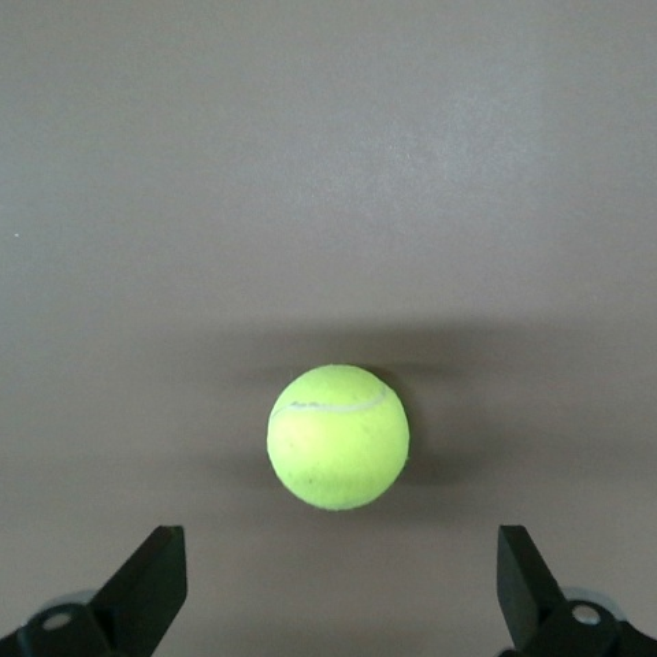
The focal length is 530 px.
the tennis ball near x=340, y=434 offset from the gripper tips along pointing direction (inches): 3.0
